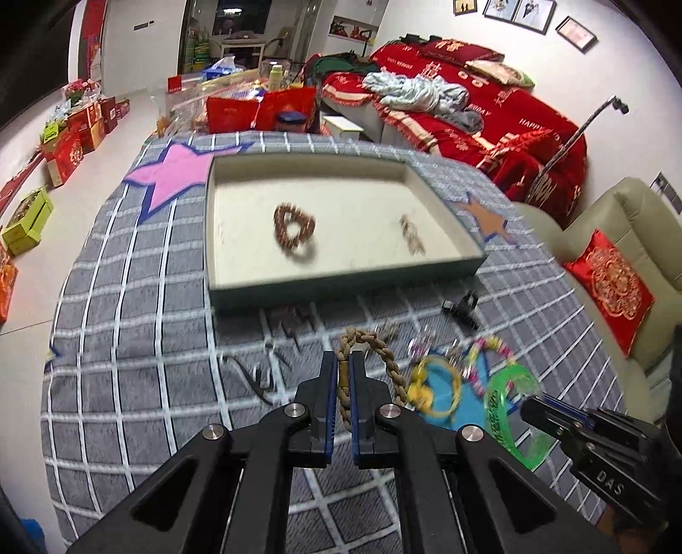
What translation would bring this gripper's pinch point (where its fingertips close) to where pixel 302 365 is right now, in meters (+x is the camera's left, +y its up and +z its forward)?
(0.029, -0.018, 0.052)

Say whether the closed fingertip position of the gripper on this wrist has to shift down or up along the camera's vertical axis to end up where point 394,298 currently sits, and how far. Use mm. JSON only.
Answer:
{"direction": "up", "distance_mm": 28}

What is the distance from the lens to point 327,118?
1568 mm

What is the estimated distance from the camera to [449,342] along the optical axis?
0.227m

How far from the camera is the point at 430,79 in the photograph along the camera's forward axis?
1.550 metres

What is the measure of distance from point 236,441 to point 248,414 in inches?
3.80

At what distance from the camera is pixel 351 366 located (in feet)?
0.353

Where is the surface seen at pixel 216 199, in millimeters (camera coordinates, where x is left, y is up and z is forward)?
(148, 106, 266)

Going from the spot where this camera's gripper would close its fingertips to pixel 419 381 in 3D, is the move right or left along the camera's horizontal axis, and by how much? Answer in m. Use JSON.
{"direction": "right", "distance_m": 0.059}

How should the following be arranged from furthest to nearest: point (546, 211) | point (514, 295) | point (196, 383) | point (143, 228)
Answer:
1. point (546, 211)
2. point (514, 295)
3. point (143, 228)
4. point (196, 383)

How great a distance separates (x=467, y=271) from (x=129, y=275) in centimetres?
35.5

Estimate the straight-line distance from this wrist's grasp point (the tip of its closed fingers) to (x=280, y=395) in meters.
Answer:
0.066

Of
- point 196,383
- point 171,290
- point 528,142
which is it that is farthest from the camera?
point 528,142

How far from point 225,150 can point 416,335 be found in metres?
0.384

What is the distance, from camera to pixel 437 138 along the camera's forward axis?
1089mm

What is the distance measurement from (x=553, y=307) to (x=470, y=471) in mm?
397

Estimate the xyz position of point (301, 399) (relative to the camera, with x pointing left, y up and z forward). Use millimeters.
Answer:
(15, -38, 86)

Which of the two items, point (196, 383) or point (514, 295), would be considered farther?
point (514, 295)

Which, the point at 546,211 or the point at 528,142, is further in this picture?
the point at 546,211

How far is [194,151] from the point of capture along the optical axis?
32.4cm

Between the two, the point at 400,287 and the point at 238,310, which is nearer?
the point at 238,310

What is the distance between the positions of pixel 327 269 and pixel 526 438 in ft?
0.851

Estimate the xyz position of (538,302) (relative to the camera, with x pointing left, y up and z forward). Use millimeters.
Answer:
(-284, -16, 307)

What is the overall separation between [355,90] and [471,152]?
1175 mm

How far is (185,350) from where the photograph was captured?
0.538 ft

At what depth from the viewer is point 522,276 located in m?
0.333

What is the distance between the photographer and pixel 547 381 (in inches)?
8.97
